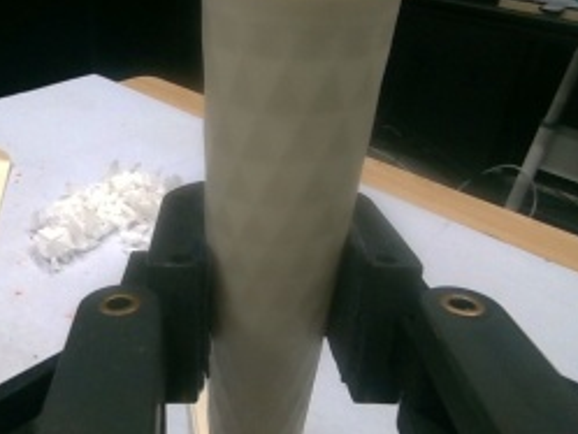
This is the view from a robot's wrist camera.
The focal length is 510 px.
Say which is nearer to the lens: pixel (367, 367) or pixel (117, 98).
pixel (367, 367)
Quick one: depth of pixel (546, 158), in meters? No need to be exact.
~1.64 meters
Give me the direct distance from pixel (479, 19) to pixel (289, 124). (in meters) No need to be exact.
~1.16 meters
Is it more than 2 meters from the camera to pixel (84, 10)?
no
